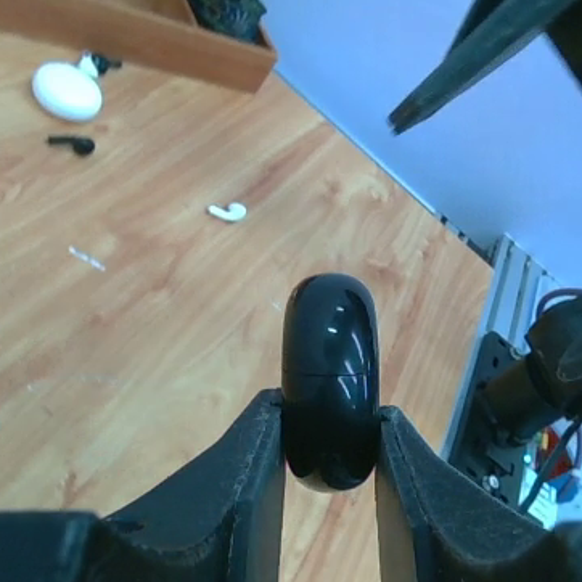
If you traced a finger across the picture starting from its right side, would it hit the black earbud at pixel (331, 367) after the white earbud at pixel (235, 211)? No
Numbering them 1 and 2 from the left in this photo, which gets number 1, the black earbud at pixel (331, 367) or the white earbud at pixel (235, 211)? The white earbud
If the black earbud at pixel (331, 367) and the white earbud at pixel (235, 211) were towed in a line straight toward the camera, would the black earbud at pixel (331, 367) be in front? Yes
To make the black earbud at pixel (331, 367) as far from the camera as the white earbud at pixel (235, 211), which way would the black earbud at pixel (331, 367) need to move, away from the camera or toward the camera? Away from the camera
